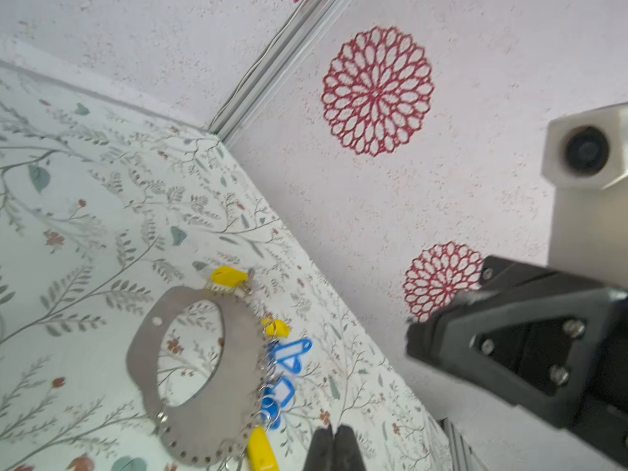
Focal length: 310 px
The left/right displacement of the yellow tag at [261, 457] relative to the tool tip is 54 millimeters to the left.
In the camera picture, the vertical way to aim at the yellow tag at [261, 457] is down.
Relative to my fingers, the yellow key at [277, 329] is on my left.
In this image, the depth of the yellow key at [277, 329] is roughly 378 millimeters.
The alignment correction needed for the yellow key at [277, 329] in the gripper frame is 64 millimeters to the left and 146 millimeters down.
